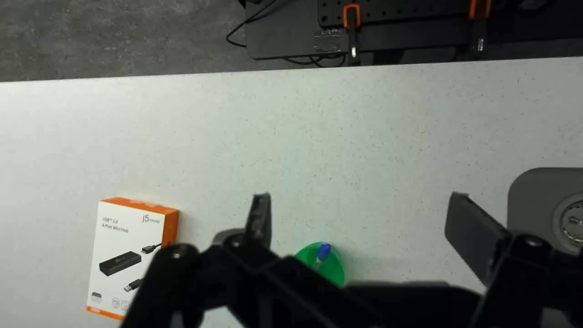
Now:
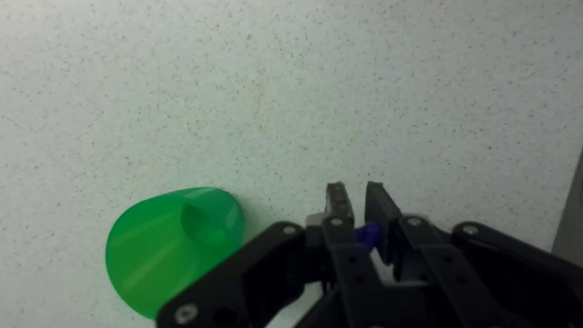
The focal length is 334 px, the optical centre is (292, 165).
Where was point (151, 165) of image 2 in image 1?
[290, 242]
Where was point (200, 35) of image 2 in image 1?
[308, 179]
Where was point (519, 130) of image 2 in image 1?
hidden
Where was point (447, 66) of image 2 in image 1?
[428, 178]
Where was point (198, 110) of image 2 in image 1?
[310, 213]
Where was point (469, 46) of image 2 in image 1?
[437, 167]
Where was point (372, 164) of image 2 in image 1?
[400, 229]
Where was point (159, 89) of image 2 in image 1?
[291, 205]
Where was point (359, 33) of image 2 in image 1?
[382, 168]
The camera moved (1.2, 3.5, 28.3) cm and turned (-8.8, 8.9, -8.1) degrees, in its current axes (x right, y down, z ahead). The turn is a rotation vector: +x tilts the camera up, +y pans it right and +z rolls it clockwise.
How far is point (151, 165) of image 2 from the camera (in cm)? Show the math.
In image 1: (290, 242)
Lens distortion: small
Without the rotation = (290, 242) rotated by (8.8, -8.9, 8.1) degrees = (231, 186)
Disparity in x = 231 - 151 = 80 px
Pixels from centre = 231 - 292 = -61 px
Depth = (focal length · move right - pixels from centre · move ahead) / disparity = (334 · 1.2 - (-61) · 28.3) / 80 = (400.8 - (-1726.3)) / 80 = 2127.1 / 80 = 26.6 cm
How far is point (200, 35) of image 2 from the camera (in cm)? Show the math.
In image 1: (308, 179)
Lens distortion: small
Without the rotation = (308, 179) rotated by (8.8, -8.9, 8.1) degrees = (257, 126)
Disparity in y = 126 - 35 = 91 px
Pixels from centre = 126 - 165 = -39 px
Depth = (focal length · move down - pixels from centre · move ahead) / disparity = (334 · 3.5 - (-39) · 28.3) / 91 = (1169 - (-1103.7)) / 91 = 2272.7 / 91 = 25.0 cm
